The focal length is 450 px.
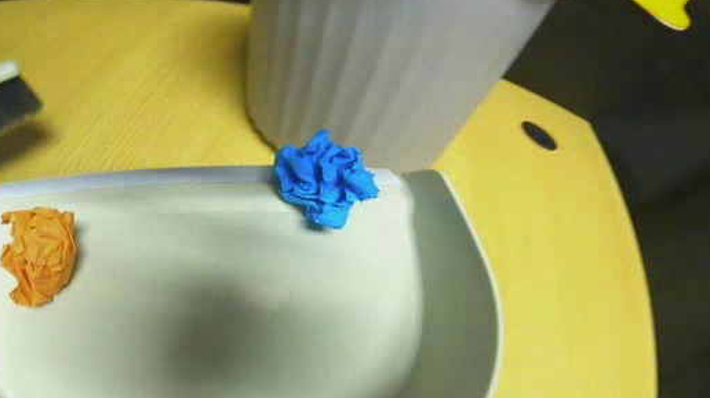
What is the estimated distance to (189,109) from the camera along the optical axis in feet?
1.191

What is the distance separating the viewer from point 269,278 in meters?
0.172

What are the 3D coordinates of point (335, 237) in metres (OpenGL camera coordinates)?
(-0.008, -0.019, -0.190)

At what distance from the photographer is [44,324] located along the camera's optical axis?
0.133 metres

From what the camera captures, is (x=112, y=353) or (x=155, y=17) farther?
(x=155, y=17)

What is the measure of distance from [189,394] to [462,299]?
4.38 inches

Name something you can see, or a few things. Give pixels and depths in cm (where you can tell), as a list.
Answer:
- garbage bin [381,37]
- dustpan [201,368]: 14.2 cm
- crumpled blue paper ball [324,179]: 18.8 cm
- crumpled orange paper ball [39,254]: 14.0 cm

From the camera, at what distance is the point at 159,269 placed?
0.530 feet

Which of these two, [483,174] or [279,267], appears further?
[483,174]

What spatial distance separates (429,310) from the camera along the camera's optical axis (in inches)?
6.80

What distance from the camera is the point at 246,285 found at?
0.550ft

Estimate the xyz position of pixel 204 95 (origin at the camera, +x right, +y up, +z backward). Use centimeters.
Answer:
(-12.7, 11.3, -38.1)

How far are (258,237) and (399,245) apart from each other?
0.202 ft

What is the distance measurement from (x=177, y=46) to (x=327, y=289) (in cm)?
40.3

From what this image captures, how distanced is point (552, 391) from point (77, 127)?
17.00 inches

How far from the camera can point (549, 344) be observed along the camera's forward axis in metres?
0.279

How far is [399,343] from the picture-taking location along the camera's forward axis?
6.49 inches

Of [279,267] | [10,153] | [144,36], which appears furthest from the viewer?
[144,36]
